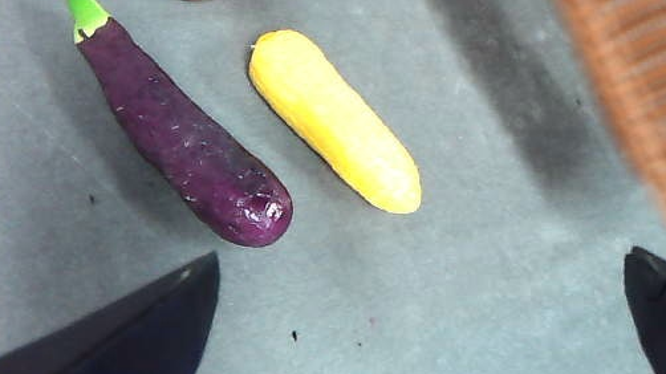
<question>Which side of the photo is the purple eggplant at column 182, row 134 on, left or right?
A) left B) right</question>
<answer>A</answer>
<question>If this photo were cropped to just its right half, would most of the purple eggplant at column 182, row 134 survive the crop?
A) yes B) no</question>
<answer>B</answer>
